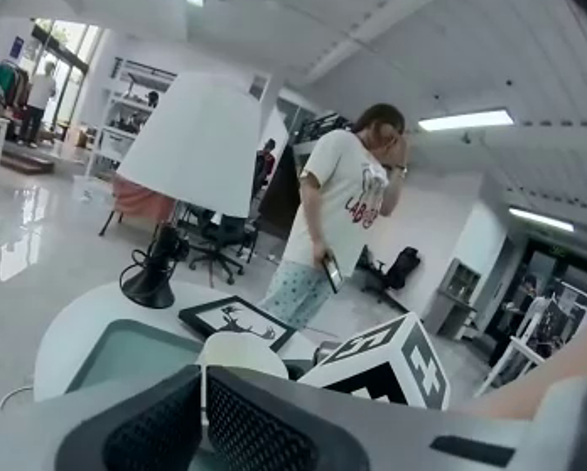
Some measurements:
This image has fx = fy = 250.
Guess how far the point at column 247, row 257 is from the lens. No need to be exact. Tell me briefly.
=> Maybe 3.2 meters.
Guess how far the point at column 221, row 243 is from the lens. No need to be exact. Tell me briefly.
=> Maybe 2.2 meters.
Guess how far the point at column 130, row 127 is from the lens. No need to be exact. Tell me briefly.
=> Maybe 2.9 meters.
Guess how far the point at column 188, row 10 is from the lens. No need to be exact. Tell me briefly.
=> Maybe 2.6 meters.
